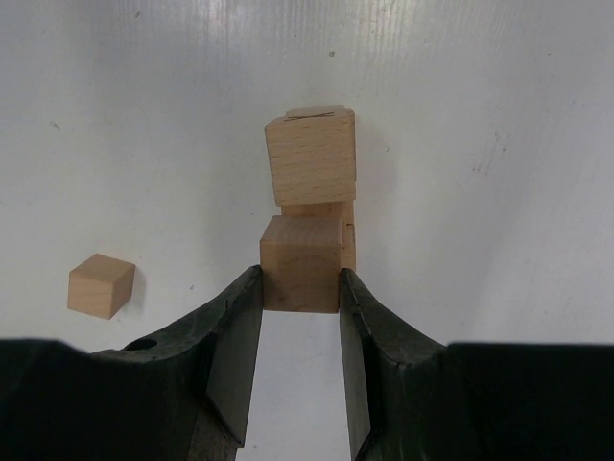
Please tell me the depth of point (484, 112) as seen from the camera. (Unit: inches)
8.7
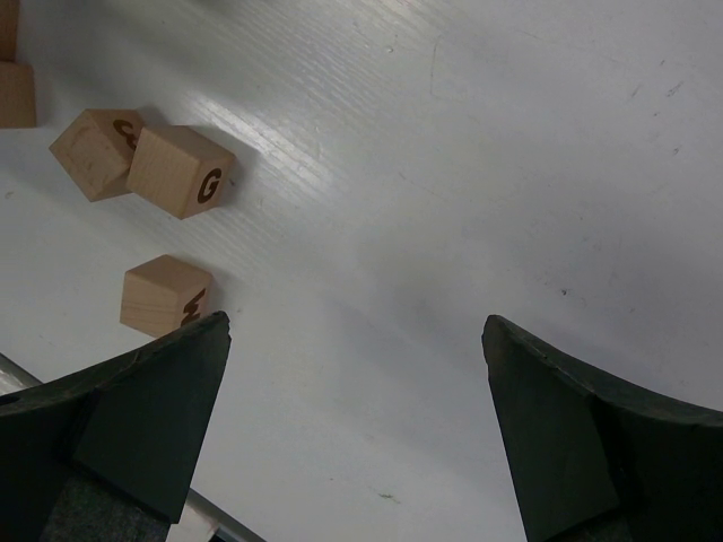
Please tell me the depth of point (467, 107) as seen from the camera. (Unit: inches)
7.2
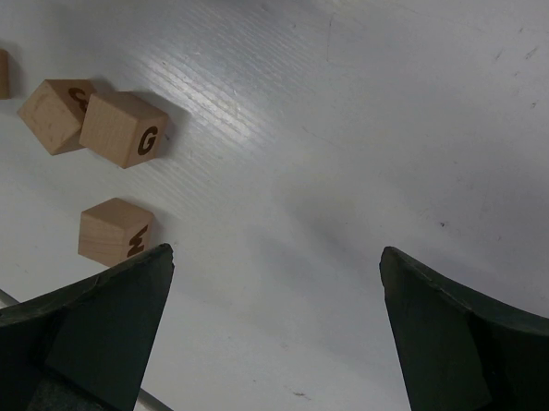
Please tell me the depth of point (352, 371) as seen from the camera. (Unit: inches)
9.3
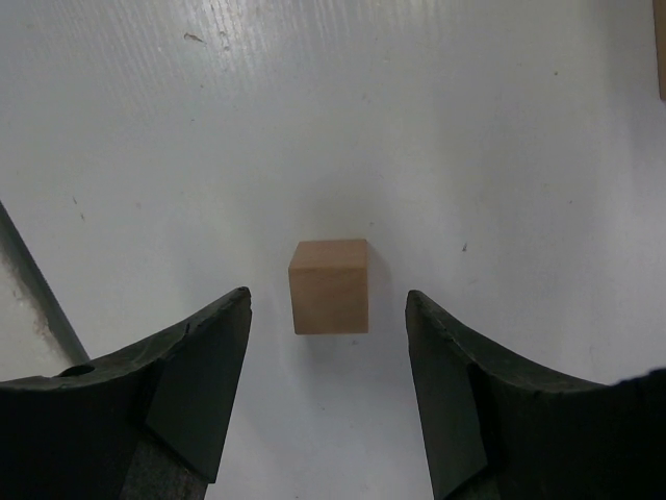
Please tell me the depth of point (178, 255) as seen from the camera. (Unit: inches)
7.3
